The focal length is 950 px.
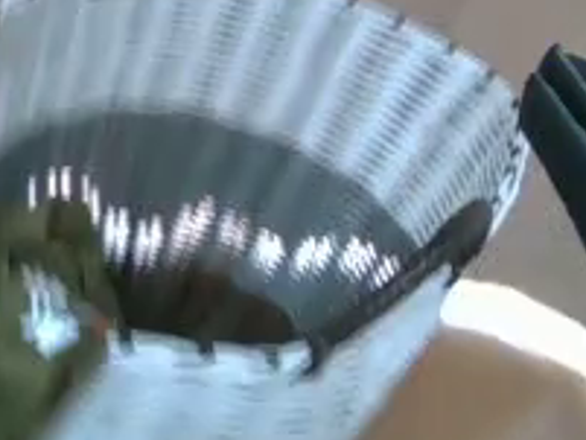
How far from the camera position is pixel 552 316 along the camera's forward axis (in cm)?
121.8

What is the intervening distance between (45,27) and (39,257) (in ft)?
0.968

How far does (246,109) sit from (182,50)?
0.075m

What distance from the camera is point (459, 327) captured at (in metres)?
1.184

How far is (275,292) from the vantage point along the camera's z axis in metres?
0.861

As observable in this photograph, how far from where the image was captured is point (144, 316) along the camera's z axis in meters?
0.865

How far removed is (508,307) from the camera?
121.8cm

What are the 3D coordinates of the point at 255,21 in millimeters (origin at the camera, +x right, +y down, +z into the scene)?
(-31, -160, 762)

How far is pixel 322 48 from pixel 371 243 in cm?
16.6

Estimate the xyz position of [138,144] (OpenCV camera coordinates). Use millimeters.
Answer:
(-135, -66, 821)

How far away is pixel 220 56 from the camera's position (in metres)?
0.780

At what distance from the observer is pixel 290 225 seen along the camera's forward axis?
2.759ft

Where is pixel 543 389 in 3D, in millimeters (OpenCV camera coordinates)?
(270, 183, 1143)

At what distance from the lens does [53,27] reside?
25.72 inches

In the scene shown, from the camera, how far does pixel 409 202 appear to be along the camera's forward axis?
2.570ft

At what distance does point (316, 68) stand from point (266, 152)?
89 mm
